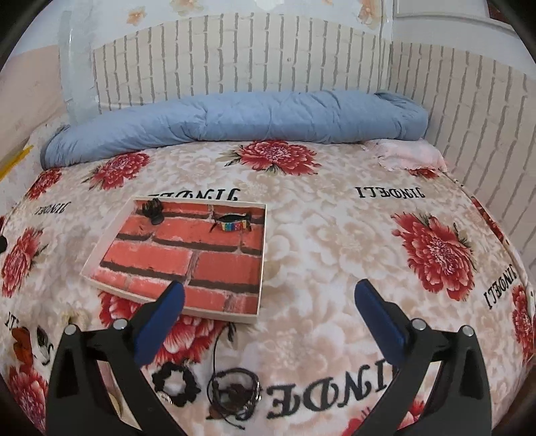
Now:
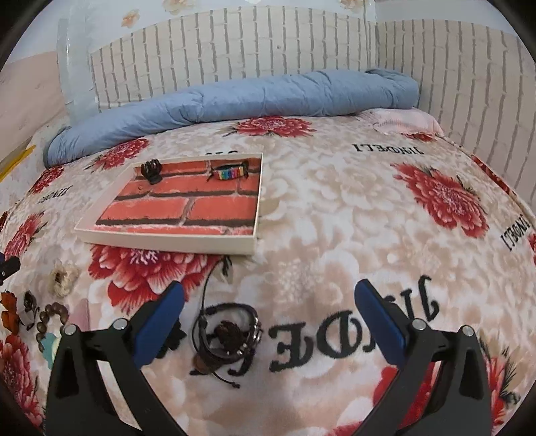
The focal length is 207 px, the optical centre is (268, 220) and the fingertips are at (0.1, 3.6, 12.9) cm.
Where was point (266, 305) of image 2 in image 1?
[265, 370]
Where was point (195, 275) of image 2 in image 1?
[204, 338]
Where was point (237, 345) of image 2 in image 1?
[243, 402]
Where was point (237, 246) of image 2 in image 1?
[242, 318]
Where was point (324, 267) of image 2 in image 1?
[315, 340]
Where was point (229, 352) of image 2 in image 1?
[236, 406]
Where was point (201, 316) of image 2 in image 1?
[214, 378]
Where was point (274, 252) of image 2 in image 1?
[274, 321]
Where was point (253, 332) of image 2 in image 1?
[255, 393]
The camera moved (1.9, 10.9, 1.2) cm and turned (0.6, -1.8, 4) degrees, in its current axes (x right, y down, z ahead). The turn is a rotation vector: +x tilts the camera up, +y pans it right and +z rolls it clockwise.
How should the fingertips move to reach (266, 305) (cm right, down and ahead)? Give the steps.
Match in image 1: (265, 370)
Lens distortion: too large to triangulate
Depth by eye ≈ 20.6 cm
Right of the camera ≈ -0.2 cm
Down from the camera ≈ 9.0 cm
Offset = (right, down, depth) − fingertips = (-0.2, 9.0, 20.6) − (0.1, 3.6, 12.9) = (-0.3, 5.4, 7.7) cm
If I closed now, would that point be between the fingertips? no
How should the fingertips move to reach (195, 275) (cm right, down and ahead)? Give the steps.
Match in image 1: (204, 338)
Lens distortion: too large to triangulate
Depth by eye ≈ 23.8 cm
Right of the camera ≈ -9.0 cm
Down from the camera ≈ 6.8 cm
Offset = (right, down, depth) − fingertips = (-9.0, 6.8, 23.8) − (0.1, 3.6, 12.9) = (-9.1, 3.2, 10.9) cm
If I closed now, would that point be between the fingertips? no
